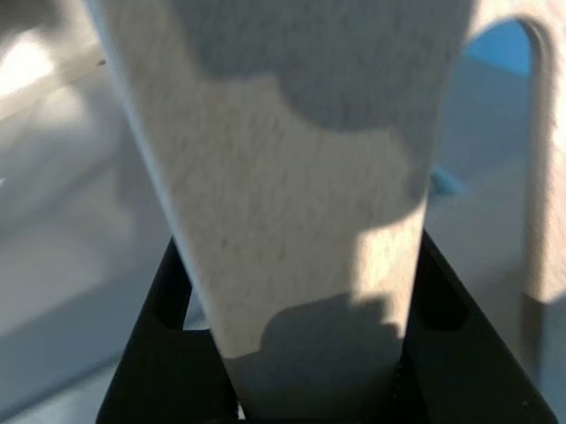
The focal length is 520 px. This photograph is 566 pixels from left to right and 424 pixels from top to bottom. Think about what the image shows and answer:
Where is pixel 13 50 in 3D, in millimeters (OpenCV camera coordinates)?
(-457, -274, 823)

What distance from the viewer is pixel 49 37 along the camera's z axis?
831 millimetres

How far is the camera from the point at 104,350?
0.738ft

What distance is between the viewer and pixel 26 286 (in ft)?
1.01

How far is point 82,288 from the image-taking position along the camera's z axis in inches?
11.07

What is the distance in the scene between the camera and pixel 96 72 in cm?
85.0

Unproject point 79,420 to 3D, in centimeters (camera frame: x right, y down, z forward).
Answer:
(-6.5, 6.6, 16.0)

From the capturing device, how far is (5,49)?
81.9cm

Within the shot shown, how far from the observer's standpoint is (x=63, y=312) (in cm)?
26.5

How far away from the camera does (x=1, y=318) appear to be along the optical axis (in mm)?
286

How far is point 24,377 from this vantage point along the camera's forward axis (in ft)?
0.75
